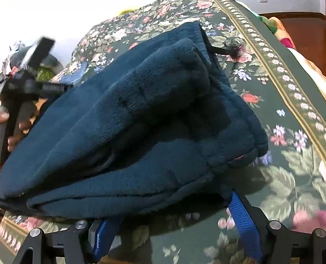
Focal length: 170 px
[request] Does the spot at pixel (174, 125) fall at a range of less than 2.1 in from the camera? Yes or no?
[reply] No
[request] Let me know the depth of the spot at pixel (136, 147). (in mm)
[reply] 92 mm
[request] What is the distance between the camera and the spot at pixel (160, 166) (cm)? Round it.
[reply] 9 cm
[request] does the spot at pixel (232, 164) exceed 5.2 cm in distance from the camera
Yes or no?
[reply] Yes
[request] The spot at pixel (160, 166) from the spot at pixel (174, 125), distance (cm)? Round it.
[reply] 2 cm
